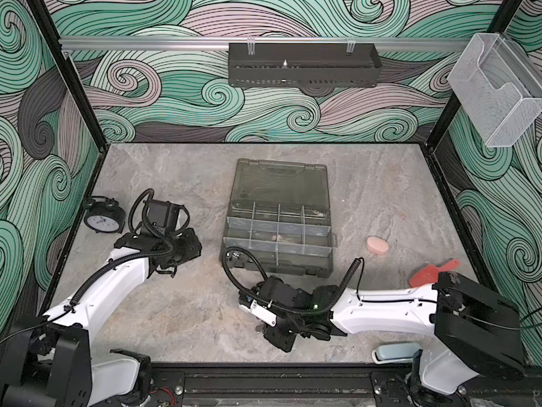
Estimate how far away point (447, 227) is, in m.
1.021
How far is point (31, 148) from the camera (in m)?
0.887
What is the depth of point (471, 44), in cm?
91.7
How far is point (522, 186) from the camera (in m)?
0.872
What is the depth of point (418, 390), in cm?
65.4
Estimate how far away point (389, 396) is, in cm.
73.7
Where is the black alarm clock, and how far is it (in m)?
(104, 215), 0.949 m
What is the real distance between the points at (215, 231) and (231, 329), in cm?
27.4
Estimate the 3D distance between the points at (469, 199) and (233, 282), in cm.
82.6
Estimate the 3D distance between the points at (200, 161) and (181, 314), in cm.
51.7
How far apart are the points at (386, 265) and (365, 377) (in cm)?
28.9
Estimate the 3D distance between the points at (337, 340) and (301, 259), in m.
0.215
